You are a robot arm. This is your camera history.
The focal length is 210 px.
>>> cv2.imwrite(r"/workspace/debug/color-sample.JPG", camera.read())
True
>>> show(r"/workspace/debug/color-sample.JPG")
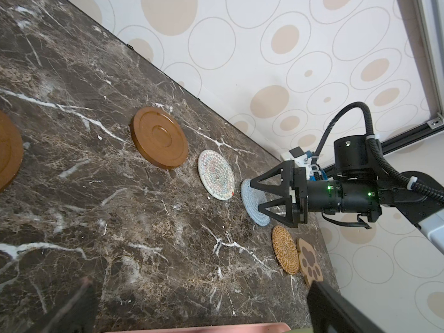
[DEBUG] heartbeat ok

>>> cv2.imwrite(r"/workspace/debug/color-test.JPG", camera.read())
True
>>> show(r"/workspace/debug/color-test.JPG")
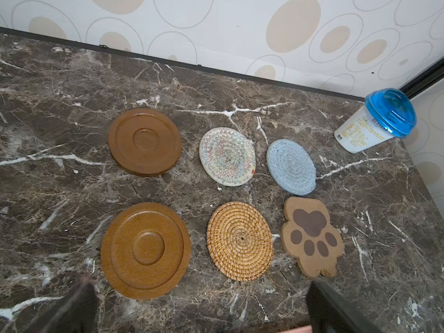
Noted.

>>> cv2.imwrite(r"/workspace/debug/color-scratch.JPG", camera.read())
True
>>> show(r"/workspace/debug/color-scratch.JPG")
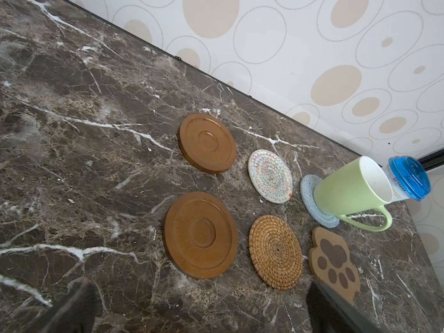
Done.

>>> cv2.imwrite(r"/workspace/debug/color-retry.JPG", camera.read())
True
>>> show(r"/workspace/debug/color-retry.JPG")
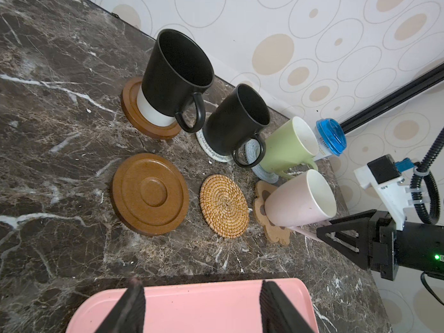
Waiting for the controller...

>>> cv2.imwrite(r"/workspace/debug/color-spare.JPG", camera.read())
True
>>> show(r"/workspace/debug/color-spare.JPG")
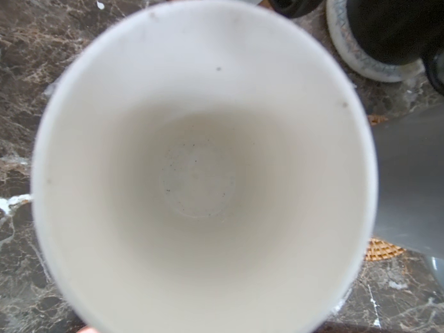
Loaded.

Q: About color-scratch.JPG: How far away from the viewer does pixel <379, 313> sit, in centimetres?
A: about 41.2 cm
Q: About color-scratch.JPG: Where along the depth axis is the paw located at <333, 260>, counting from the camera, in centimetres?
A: about 40.2 cm
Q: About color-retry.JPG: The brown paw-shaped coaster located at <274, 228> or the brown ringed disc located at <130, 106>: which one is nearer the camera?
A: the brown ringed disc
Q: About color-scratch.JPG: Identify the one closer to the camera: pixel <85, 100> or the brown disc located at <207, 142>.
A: pixel <85, 100>
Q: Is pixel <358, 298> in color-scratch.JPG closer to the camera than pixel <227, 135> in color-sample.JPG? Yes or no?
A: yes
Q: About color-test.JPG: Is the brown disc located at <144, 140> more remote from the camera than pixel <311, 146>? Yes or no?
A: no
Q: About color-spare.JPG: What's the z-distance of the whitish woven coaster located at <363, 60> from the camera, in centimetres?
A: about 18.4 cm
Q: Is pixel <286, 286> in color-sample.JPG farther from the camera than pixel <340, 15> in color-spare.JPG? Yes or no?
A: yes
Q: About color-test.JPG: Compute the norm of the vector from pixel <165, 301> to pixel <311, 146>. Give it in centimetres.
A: about 38.6 cm
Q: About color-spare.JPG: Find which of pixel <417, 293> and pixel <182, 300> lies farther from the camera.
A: pixel <417, 293>
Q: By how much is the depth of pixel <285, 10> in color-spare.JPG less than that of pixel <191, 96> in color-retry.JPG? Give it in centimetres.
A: 16.9 cm
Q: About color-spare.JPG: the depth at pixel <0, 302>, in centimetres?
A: about 13.6 cm
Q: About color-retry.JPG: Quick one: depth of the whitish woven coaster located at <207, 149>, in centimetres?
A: about 39.5 cm
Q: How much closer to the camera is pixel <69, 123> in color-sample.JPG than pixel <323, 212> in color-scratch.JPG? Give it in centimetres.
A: 18.6 cm
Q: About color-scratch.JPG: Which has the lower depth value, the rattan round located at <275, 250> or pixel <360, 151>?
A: the rattan round located at <275, 250>
